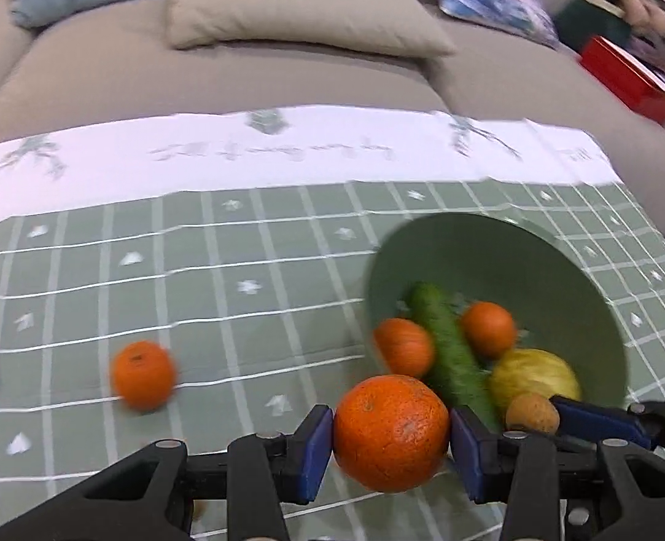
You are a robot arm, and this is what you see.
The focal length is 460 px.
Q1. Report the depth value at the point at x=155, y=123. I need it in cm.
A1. Approx. 49.1 cm.

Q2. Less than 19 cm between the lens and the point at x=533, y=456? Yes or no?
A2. Yes.

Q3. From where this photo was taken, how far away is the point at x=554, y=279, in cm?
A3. Approx. 33.6 cm.

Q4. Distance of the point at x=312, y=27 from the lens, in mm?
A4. Approx. 626 mm.

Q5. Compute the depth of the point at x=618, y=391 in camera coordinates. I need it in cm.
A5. Approx. 25.6 cm.

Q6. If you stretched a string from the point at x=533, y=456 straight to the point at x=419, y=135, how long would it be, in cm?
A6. Approx. 52.5 cm.

